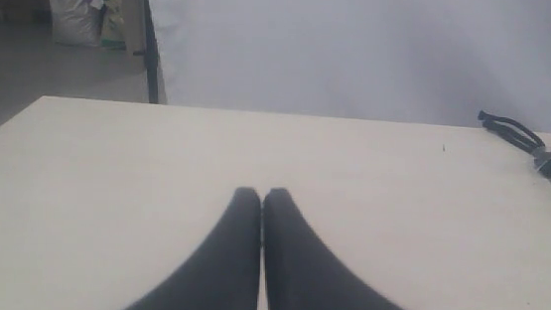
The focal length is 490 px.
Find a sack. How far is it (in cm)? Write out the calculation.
Position in the image: (74, 2)
Opposite edges: (49, 4), (102, 7)
Span in the image = √((102 − 49)² + (7 − 4)²) = 53 px
Actual span ≈ 31.6 cm
Depth = focal length × actual span ÷ span in the image = 490 × 31.6 ÷ 53 = 292.2 cm
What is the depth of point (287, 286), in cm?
7.4
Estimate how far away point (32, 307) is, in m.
0.36
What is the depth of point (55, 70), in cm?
271.8
